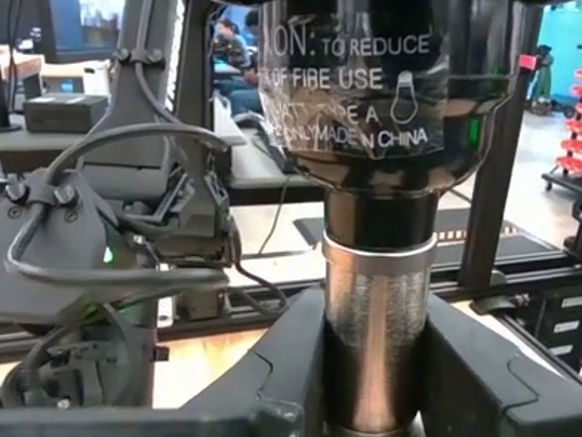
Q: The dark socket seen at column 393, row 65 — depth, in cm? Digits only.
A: 6.2
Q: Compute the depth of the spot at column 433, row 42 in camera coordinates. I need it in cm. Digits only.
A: 6.1
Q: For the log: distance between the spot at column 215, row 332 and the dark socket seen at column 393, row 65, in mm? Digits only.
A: 469
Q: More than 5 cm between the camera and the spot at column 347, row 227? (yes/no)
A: yes
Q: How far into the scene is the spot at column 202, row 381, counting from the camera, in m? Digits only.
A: 0.440
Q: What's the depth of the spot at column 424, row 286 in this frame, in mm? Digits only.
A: 80
